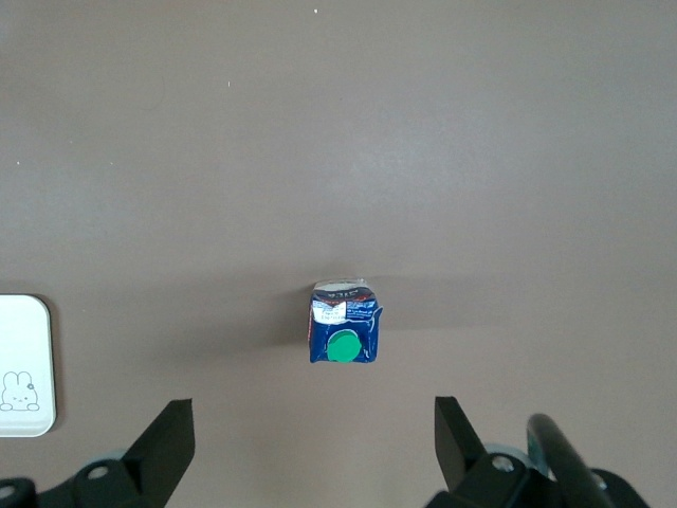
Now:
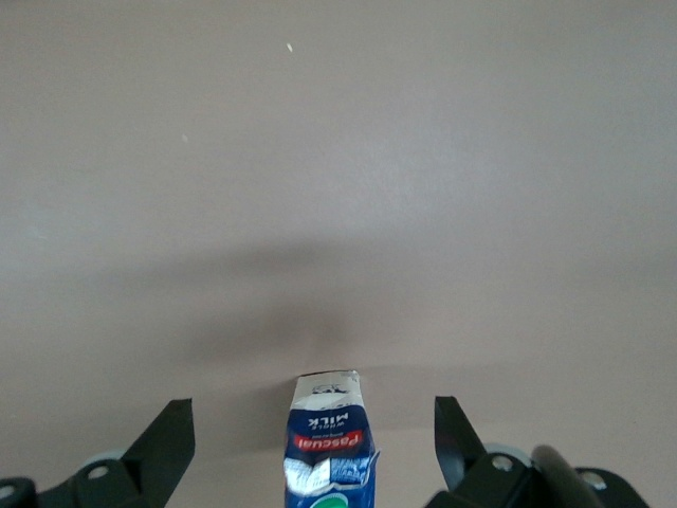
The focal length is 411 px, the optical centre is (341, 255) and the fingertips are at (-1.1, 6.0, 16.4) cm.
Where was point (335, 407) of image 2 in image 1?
[348, 289]
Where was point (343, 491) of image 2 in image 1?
[355, 324]
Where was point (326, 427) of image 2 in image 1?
[341, 296]
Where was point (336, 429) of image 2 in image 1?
[349, 296]
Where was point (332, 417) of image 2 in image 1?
[346, 292]
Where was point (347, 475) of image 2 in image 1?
[358, 314]
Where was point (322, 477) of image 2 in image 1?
[340, 314]
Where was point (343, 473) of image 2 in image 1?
[355, 312]
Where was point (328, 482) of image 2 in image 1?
[344, 319]
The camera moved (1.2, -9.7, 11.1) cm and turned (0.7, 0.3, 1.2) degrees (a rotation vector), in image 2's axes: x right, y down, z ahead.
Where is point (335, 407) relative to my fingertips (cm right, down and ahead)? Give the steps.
Same point in image 1: (348, 289)
Lens distortion: small
With the camera's turn undone = (348, 289) rotated by (-0.7, -0.3, -1.2) degrees = (347, 294)
Parallax in y = 294 - 407 = -113 px
Pixels from centre = 294 - 255 = 39 px
Depth = (focal length * move down - pixels from centre * move ahead) / parallax = (411 * (-9.7) - 39 * 11.1) / (-113) = (-3986.7 - 432.9) / (-113) = -4419.6 / (-113) = 39.1 cm
Right of the camera ≈ -0.5 cm
Down from the camera ≈ 14.6 cm
From the fingertips = (right, down, depth) - fingertips = (-0.5, 14.6, 39.1) - (-1.1, 6.0, 16.4) = (0.6, 8.6, 22.7) cm
Between the fingers? no
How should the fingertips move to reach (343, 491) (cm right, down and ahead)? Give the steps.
Same point in image 1: (355, 324)
Lens distortion: small
With the camera's turn undone = (355, 324) rotated by (-0.7, -0.3, -1.2) degrees = (354, 329)
Parallax in y = 329 - 491 = -162 px
Pixels from centre = 329 - 255 = 74 px
Depth = (focal length * move down - pixels from centre * move ahead) / parallax = (411 * (-9.7) - 74 * 11.1) / (-162) = (-3986.7 - 821.4) / (-162) = -4808.1 / (-162) = 29.7 cm
Right of the camera ≈ 0.2 cm
Down from the camera ≈ 17.2 cm
From the fingertips = (right, down, depth) - fingertips = (0.2, 17.2, 29.7) - (-1.1, 6.0, 16.4) = (1.3, 11.2, 13.3) cm
Between the fingers? no
